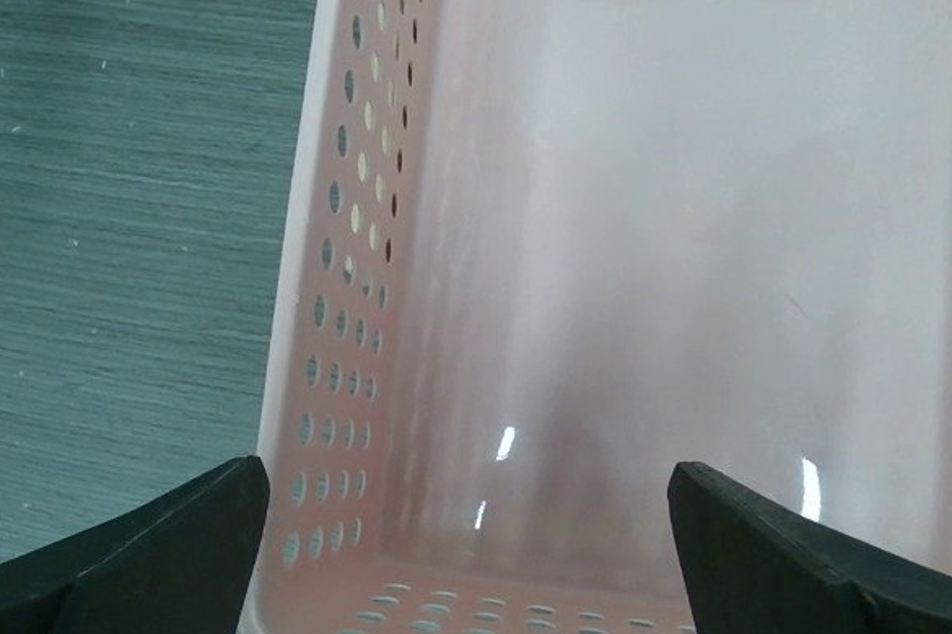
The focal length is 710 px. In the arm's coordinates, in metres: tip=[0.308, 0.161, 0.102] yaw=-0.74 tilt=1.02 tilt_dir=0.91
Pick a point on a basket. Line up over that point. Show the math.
Basket: at (746, 233)
Spot straight below the gripper: (501, 482)
Error right in the image ≈ 0.082 m
Error up in the image ≈ 0.082 m
Image right, in the arm's axes = (cos(yaw), sin(yaw)) = (cos(-0.74), sin(-0.74)) = (0.738, -0.674)
Image up, in the arm's axes = (-sin(yaw), cos(yaw)) = (0.674, 0.738)
Move = error right × image right + error up × image up = 0.082 × (0.738, -0.674) + 0.082 × (0.674, 0.738) = (0.116, 0.005) m
New position = tip + move = (0.308, 0.161) + (0.116, 0.005) = (0.424, 0.166) m
Distance to move = √(0.116² + 0.005²) = 0.116 m
Lined up before moving (within 0.02 m)? 0.116 ≥ 0.02, so no
